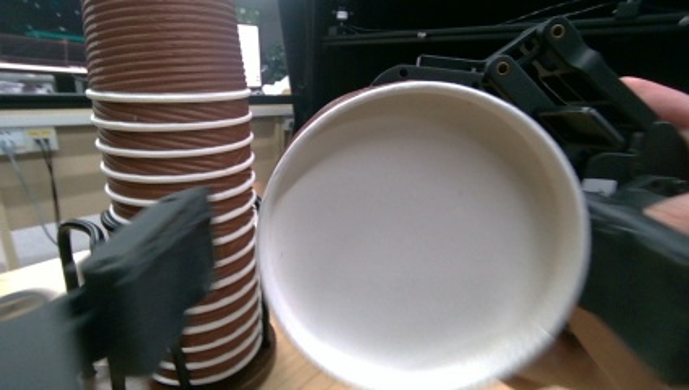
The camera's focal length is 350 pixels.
For my depth test, please say which of point column 478, row 49 and point column 472, row 221 is the farther object.
A: point column 472, row 221
B: point column 478, row 49
B: point column 478, row 49
Estimate, in the real 3D scene, the distance from point column 101, row 231 to point column 163, row 223.
A: 14.2 cm
B: 23.5 cm
C: 39.0 cm
A: 14.2 cm
Quick one: depth of point column 260, row 124?
A: 84.9 cm
B: 38.8 cm
C: 17.7 cm
D: 185.8 cm
D: 185.8 cm
